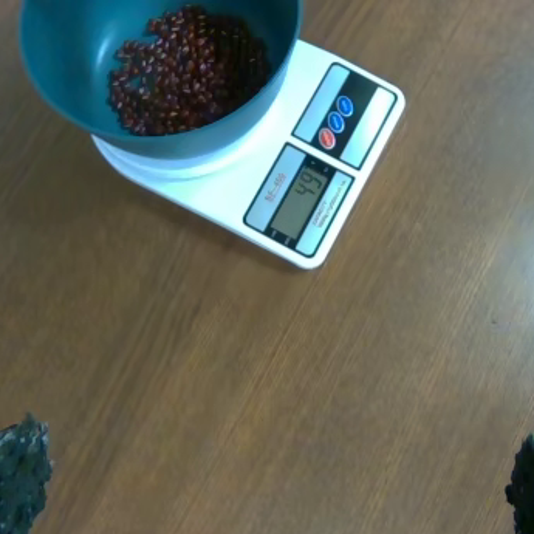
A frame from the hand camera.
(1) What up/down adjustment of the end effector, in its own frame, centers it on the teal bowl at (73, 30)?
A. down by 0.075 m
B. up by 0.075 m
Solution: B.
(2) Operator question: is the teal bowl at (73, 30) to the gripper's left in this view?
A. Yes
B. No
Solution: A.
